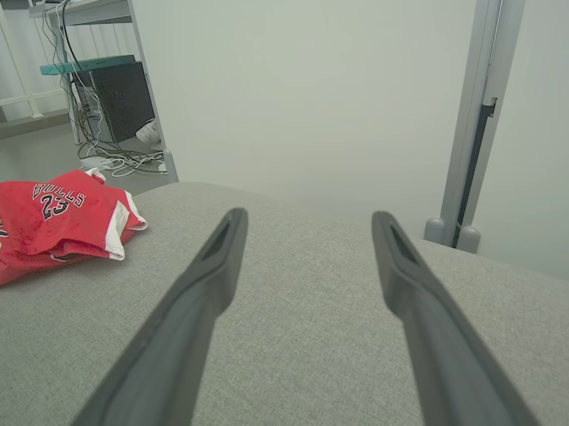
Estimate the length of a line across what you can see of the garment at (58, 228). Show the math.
True size ≈ 10.6 cm
Edge pixels: (48, 181), (67, 264)
Size in the image = √((67 − 48)² + (264 − 181)²) = 85 px
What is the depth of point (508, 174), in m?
0.574
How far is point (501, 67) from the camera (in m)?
0.517
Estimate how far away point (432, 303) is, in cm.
7.3
